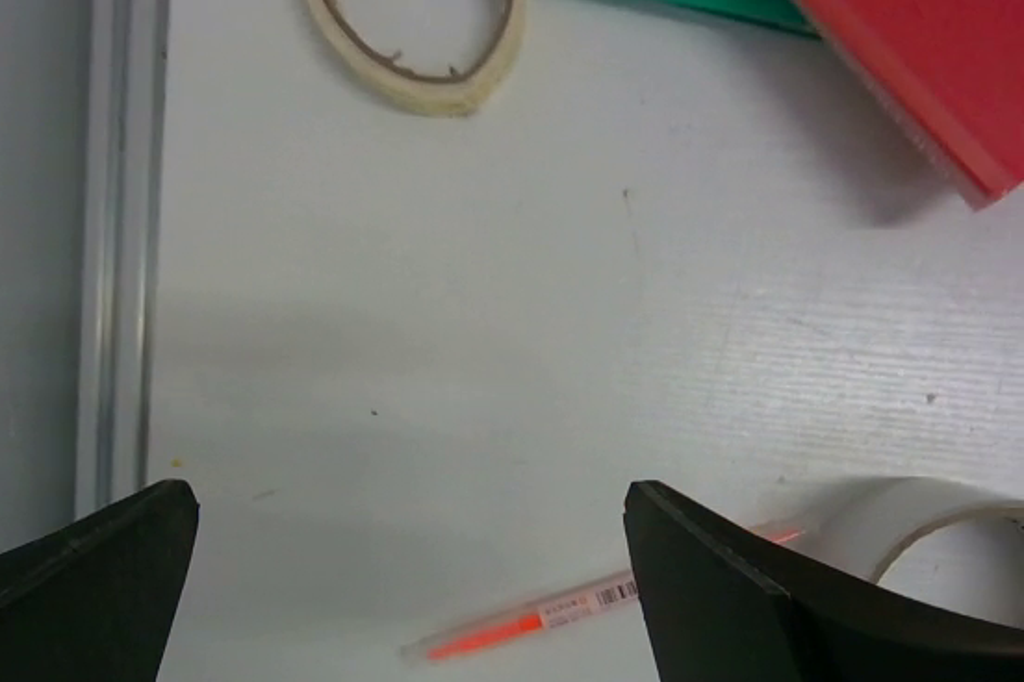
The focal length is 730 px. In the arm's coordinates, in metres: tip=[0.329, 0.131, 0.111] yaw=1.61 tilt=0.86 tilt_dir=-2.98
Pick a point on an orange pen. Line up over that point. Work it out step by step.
Orange pen: pixel (533, 618)
Going straight down, the gripper lands at: (468, 452)
Gap right in the picture: about 0.024 m
Gap up in the picture: about -0.060 m
Picture right, in the arm's axes = (cos(yaw), sin(yaw)) = (cos(1.61), sin(1.61)) = (-0.039, 0.999)
Picture up, in the arm's axes = (-sin(yaw), cos(yaw)) = (-0.999, -0.039)
Move = gap right * picture right + gap up * picture up = 0.024 * (-0.039, 0.999) + (-0.060) * (-0.999, -0.039) = (0.059, 0.026) m
Target = tip + move = (0.329, 0.131) + (0.059, 0.026) = (0.388, 0.157) m
Distance to move = sqrt(0.059^2 + 0.026^2) = 0.064 m
Lined up to begin with (within 0.02 m)? 0.064 >= 0.02, so no
